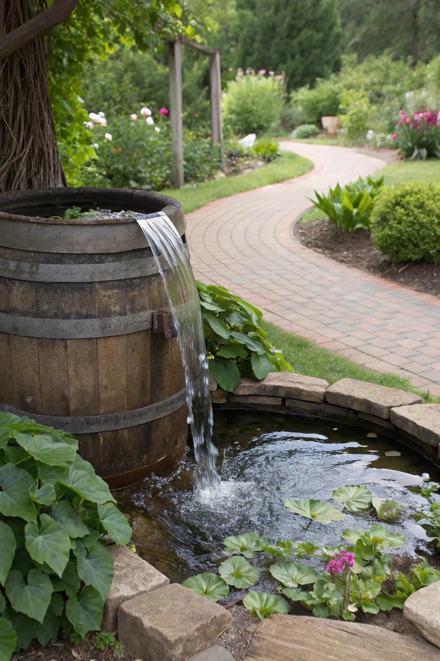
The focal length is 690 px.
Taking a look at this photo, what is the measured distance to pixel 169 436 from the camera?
9.68 ft

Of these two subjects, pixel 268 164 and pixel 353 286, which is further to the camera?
pixel 268 164

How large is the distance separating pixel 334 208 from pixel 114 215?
4.63 metres

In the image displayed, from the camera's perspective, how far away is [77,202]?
3231 mm

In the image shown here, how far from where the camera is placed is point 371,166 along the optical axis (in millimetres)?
12515

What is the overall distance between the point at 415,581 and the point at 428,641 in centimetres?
29

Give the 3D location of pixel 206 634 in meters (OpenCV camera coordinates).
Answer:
(-0.04, 0.85, 1.94)

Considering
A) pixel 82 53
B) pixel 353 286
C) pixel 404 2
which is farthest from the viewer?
pixel 404 2

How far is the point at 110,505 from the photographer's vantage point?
2.14 metres

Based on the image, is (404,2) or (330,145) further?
(404,2)

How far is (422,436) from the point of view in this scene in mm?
3171

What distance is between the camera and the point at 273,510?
2.79 metres

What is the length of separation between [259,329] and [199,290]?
39 cm

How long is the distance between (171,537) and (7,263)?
1173mm

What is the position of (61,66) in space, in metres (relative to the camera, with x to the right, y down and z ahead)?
(-1.02, -1.69, 4.44)

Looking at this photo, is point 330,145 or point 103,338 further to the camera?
point 330,145

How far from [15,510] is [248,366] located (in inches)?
77.7

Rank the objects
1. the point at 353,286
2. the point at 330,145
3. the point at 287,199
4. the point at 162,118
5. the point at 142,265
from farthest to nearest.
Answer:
the point at 330,145, the point at 162,118, the point at 287,199, the point at 353,286, the point at 142,265

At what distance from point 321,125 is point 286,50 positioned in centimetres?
482

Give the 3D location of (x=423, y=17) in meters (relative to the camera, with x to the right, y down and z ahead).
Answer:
(8.93, -13.70, 30.09)

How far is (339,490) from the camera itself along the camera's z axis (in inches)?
110

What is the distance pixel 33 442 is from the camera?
202 cm

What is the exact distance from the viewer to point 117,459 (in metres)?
2.77
